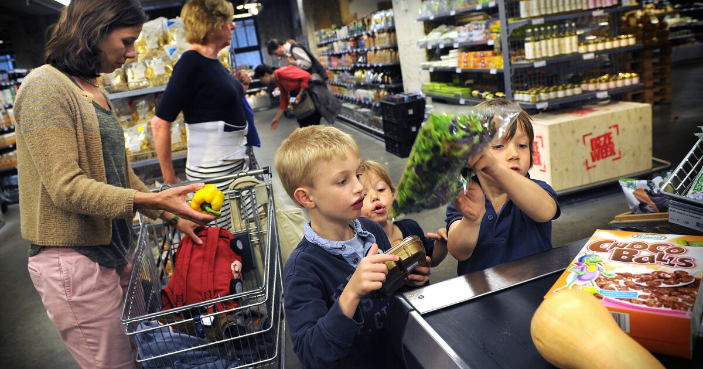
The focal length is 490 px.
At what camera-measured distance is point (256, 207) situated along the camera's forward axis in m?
2.32

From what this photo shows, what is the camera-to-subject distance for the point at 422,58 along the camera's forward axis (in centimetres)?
775

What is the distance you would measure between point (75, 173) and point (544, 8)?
14.5 feet

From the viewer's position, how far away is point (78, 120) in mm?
1609

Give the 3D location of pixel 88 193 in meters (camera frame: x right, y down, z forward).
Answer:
(-0.82, 0.03, 1.54)

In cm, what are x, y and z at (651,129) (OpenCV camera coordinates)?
(284, -52, 466)

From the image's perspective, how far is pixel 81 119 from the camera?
64.1 inches

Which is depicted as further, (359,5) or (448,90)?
(359,5)

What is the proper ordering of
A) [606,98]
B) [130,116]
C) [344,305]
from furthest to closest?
1. [606,98]
2. [130,116]
3. [344,305]

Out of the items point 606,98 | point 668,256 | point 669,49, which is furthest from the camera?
point 669,49

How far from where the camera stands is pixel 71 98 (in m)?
1.60

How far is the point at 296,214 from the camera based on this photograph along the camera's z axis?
108 inches

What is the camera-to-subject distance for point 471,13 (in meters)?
6.66

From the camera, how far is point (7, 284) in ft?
16.0

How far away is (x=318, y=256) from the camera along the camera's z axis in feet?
4.28

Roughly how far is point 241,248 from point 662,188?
165cm

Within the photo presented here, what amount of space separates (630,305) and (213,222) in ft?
7.31

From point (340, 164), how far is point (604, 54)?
4.70 m

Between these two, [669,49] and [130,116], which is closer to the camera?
[130,116]

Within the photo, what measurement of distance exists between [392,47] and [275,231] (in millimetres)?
7249

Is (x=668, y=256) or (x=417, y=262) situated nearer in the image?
(x=668, y=256)

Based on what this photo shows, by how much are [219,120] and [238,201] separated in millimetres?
615

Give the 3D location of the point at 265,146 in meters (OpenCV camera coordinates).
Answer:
(-1.70, -0.76, 9.74)
